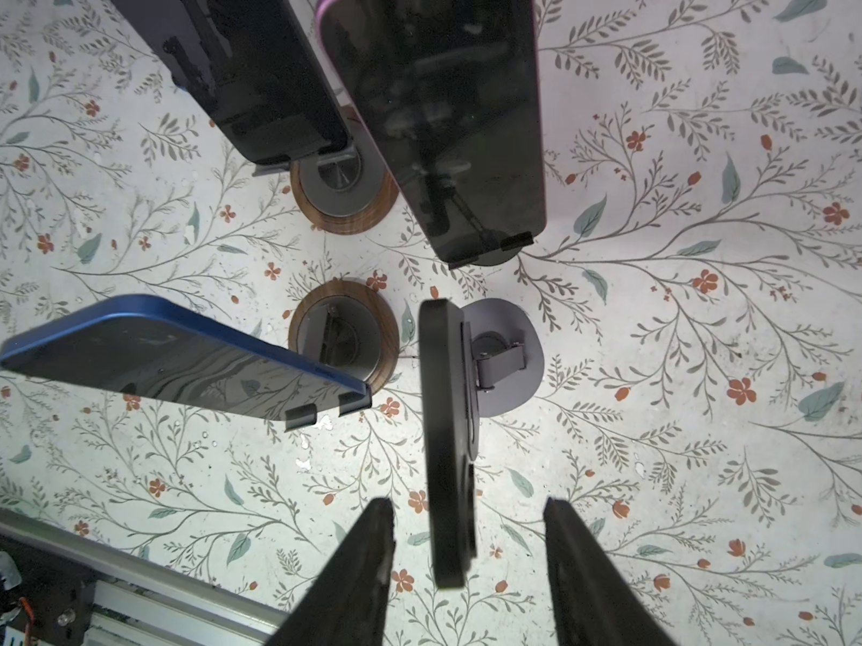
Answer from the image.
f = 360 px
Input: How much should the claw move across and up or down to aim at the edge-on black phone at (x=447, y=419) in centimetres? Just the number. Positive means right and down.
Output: [-0.4, -2.8]
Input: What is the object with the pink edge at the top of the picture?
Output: It is a phone with a dark, glossy screen, resting on a stand.
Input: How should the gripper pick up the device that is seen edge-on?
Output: Close the fingers gently on its two flat faces, taking care not to press hard on the screen or the camera bumps.
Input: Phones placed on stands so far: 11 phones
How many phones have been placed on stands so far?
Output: So far, 11 phones have been placed on stands.
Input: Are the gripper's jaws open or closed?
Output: The gripper is open, with a clear gap between its two dark fingers.
